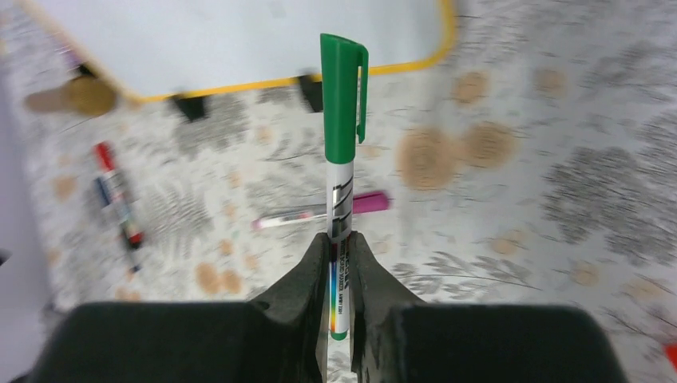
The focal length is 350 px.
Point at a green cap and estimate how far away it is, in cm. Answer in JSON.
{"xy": [344, 53], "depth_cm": 10.2}
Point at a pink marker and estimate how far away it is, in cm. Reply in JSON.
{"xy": [370, 203], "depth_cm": 26.5}
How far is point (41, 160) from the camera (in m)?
0.580
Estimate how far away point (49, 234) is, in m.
0.614
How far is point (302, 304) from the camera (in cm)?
7.4
